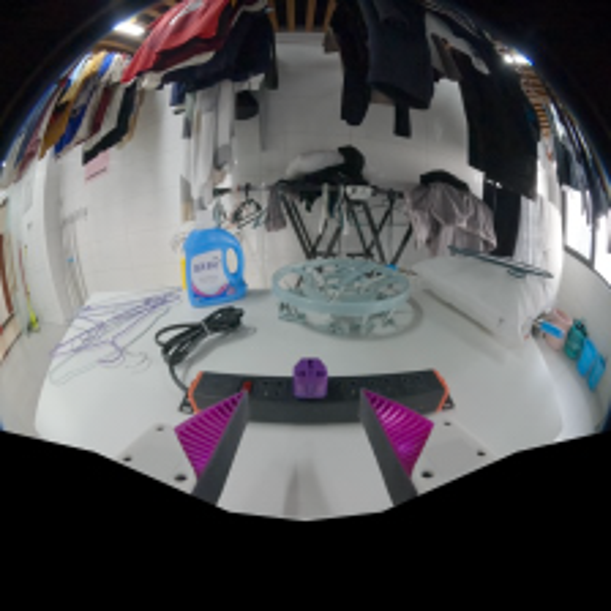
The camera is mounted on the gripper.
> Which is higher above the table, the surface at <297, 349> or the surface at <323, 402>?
The surface at <323, 402>
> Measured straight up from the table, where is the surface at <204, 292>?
3.6 cm
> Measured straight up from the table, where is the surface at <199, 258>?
12.2 cm
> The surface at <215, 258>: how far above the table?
11.5 cm
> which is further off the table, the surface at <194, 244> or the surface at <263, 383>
The surface at <194, 244>
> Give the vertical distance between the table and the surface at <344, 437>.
0.0 cm
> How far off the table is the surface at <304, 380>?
7.2 cm
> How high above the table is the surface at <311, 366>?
7.7 cm
